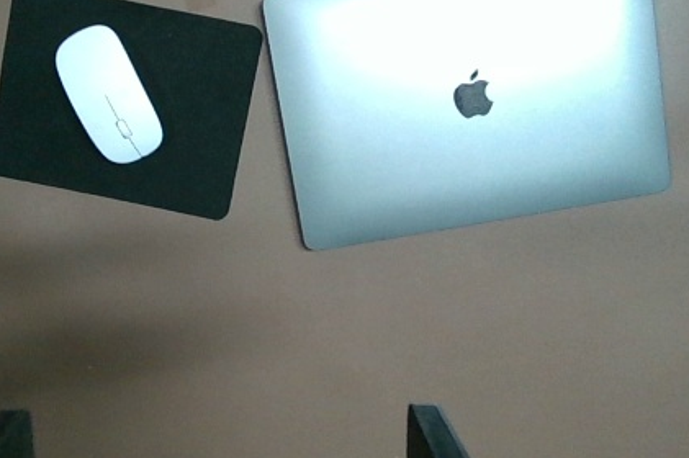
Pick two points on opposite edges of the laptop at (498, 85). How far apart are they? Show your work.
Real span ≈ 30.3 cm
Endpoints: (283, 123), (657, 58)
Span in pixels = √((657 − 283)² + (123 − 58)²) = 380 px
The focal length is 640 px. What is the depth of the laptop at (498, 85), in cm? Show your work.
Depth = focal length × real span / span in pixels = 640 × 30.3 / 380 = 51.0 cm
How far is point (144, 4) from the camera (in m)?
0.512
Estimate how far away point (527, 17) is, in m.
0.499
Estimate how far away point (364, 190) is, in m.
0.521
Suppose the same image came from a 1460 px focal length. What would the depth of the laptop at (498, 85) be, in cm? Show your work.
Depth = focal length × real span / span in pixels = 1460 × 30.3 / 380 = 116.4 cm
